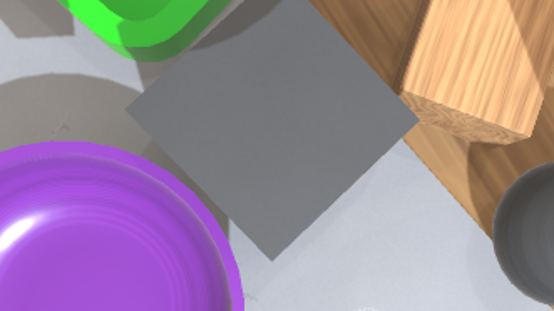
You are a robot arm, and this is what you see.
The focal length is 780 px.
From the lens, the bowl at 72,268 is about 217 millimeters away.
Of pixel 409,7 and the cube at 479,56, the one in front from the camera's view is the cube at 479,56.
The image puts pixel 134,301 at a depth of 216 millimeters.
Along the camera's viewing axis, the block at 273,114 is 178 millimeters out.
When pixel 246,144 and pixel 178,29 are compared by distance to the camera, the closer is pixel 246,144.
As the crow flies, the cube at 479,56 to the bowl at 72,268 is 121 millimeters.
